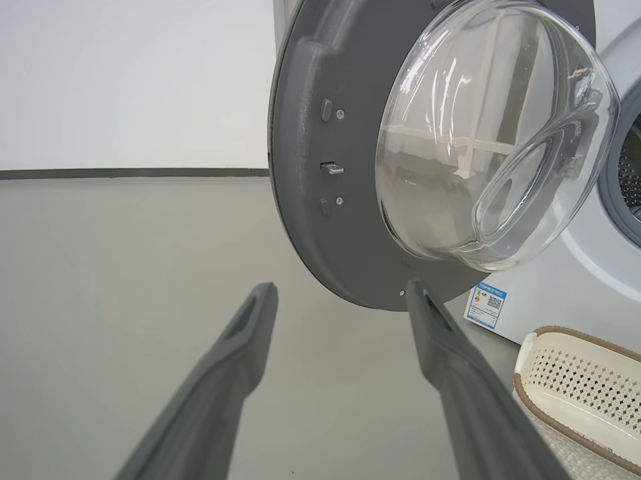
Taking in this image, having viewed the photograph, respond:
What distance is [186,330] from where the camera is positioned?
2.419 feet

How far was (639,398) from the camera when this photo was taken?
1.579 feet

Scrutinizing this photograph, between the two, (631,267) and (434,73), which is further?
(631,267)

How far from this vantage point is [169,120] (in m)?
1.526

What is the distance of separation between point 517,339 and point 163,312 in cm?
78.9

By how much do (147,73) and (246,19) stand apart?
483 mm

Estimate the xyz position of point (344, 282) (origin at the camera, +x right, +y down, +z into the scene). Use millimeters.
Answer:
(25, 46, 347)

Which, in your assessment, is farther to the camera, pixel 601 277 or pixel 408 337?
pixel 408 337

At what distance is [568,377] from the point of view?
551 millimetres

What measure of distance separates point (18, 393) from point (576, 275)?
99.6cm

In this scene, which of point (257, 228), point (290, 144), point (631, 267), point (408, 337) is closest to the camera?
point (290, 144)

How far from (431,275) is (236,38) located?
4.640ft

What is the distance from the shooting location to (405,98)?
0.901 feet

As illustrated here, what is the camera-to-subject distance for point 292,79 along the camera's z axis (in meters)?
0.246

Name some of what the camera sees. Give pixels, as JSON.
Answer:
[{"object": "dark skirting strip", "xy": [93, 175]}]

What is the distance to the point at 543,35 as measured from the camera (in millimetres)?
284

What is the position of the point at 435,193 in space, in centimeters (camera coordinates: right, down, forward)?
(10.5, -4.2, 28.9)

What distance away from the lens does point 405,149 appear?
285mm
